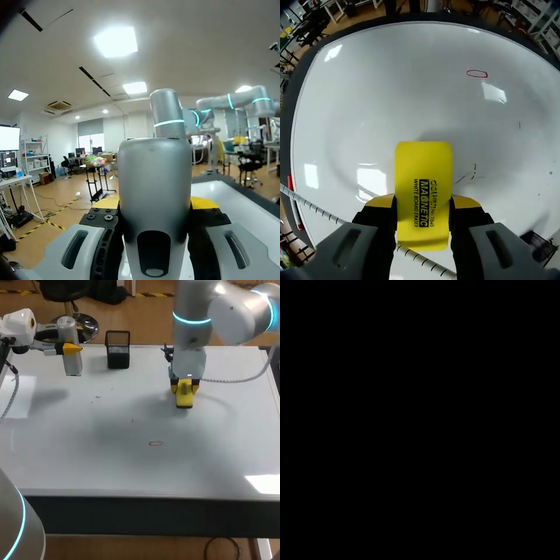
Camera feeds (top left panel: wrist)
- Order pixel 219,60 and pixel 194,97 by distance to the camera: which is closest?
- Pixel 219,60 sits closer.
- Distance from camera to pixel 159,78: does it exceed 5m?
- Nope.
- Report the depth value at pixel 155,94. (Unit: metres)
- Maybe 0.37m.
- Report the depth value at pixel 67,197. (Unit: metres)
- Looks like 2.27m.
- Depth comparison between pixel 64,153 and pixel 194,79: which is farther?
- Pixel 64,153 is more distant.
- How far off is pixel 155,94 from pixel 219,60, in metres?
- Roughly 2.61m.
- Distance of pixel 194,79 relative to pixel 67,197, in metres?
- Straight line: 4.30m.
